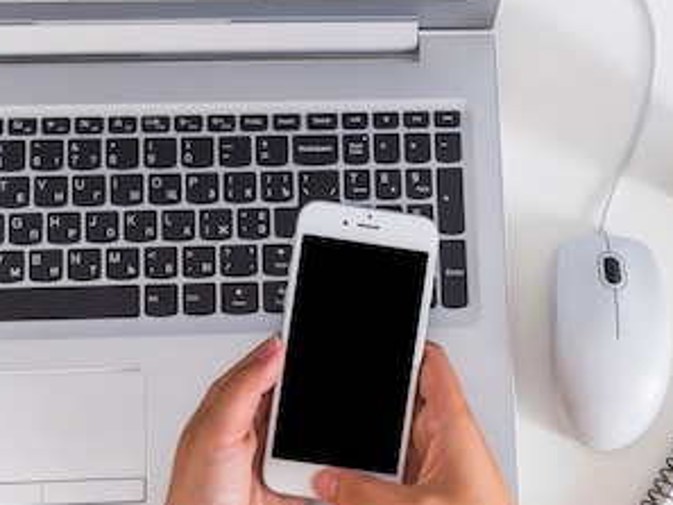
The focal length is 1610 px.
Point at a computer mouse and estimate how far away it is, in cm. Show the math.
Position in the image: (608, 338)
Endpoints: (606, 234), (612, 449)
Span in the image = √((612 − 606)² + (449 − 234)²) = 215 px
True span ≈ 10.8 cm
Distance = focal length × true span ÷ span in the image = 1610 × 10.8 ÷ 215 = 80.9 cm
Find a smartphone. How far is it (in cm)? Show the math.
Position in the image: (350, 343)
Endpoints: (313, 494), (375, 211)
Span in the image = √((375 − 313)² + (494 − 211)²) = 290 px
True span ≈ 14.4 cm
Distance = focal length × true span ÷ span in the image = 1610 × 14.4 ÷ 290 = 79.9 cm
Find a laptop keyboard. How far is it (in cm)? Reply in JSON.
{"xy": [100, 211], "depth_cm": 81.7}
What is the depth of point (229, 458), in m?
0.788
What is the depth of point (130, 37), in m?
0.813
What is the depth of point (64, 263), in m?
0.813
